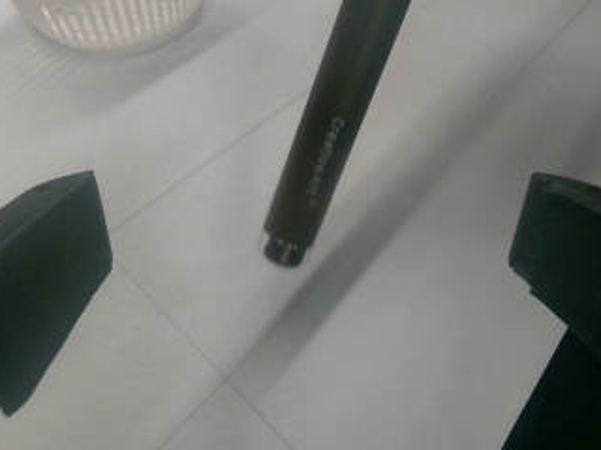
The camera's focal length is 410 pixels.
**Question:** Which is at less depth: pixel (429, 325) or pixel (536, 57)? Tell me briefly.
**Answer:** Pixel (429, 325), I think.

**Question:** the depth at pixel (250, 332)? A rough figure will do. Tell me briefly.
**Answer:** 0.19 metres, roughly.

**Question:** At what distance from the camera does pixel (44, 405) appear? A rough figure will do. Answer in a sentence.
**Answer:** Pixel (44, 405) sits about 0.16 metres away.

